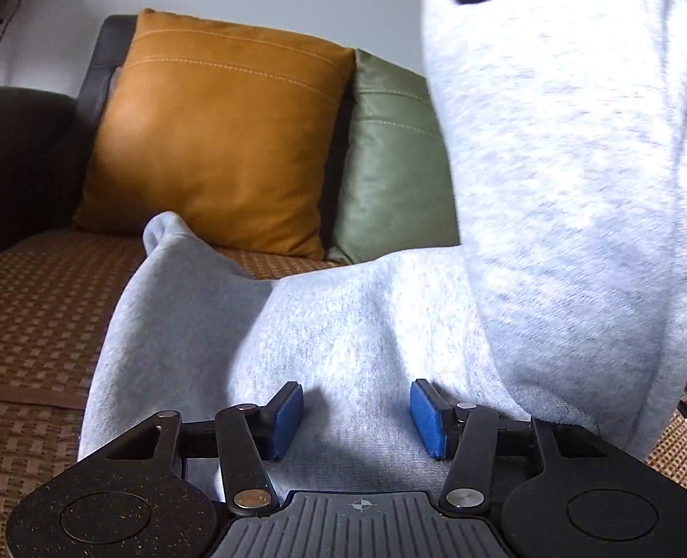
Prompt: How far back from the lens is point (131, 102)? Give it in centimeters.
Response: Approximately 44.4 cm.

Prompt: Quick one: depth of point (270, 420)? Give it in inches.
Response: Somewhere near 4.0 in.

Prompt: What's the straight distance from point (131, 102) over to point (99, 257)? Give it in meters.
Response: About 0.260 m apart.

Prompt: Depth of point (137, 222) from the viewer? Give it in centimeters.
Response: Close to 49.2 cm.

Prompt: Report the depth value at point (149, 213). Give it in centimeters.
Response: Close to 49.1 cm.

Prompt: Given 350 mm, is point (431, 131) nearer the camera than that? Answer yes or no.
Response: no

